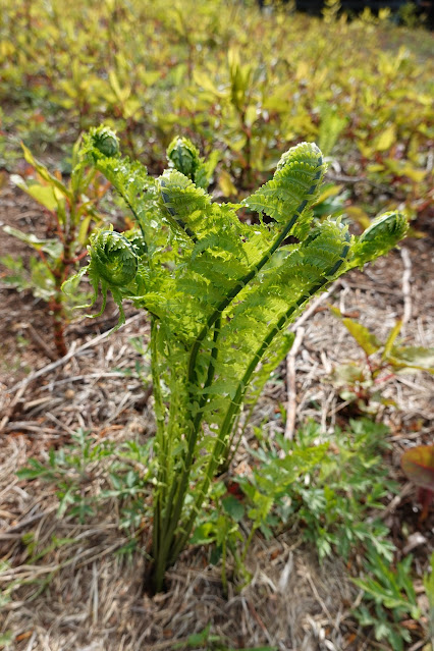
From one end to the other, the ostrich fern crown is roughly 34 cm.
The true length of the green stalk located at 239,397, not its pixel size, is 33 cm.
From the lens, the green stalk located at 239,397 is about 45 cm away.
Measured from the camera, the ostrich fern crown is 37 cm away.
